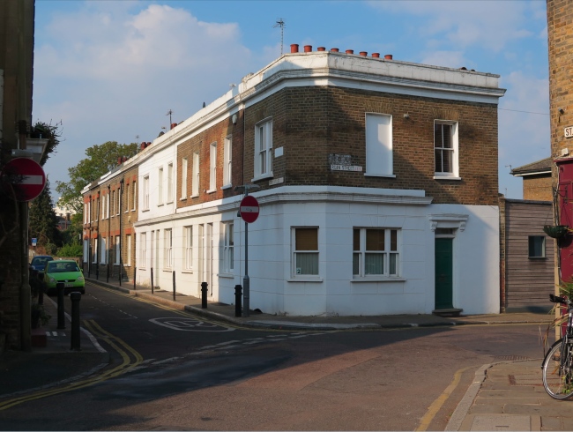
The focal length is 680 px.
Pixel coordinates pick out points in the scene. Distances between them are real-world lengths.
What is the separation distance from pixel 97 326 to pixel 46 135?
6.21m

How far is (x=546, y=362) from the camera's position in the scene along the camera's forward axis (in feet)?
27.0

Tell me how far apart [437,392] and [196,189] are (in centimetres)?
2129

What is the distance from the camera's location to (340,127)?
20438 mm

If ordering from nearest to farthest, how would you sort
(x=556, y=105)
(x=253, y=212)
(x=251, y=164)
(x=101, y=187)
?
(x=556, y=105)
(x=253, y=212)
(x=251, y=164)
(x=101, y=187)

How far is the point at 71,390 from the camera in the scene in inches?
377

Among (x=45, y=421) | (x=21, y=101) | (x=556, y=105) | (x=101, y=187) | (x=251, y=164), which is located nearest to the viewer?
(x=45, y=421)

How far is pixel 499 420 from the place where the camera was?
711 centimetres

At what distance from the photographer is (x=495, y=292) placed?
2248 cm

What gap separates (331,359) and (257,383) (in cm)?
259

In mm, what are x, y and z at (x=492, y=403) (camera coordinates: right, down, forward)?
(2432, 2213, 7984)

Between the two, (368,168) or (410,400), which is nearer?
(410,400)

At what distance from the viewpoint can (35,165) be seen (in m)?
11.4

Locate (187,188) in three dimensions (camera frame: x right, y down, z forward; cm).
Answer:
(-444, -124, 3027)

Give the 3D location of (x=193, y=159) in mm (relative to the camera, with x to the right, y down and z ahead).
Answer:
(-4075, -2491, 29609)

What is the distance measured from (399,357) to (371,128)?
34.0 ft

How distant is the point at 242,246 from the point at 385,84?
7.31 m

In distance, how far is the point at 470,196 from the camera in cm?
2241

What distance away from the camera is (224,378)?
10242 mm

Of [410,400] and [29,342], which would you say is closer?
[410,400]

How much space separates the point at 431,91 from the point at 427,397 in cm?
1483

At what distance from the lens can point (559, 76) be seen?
10.7 m
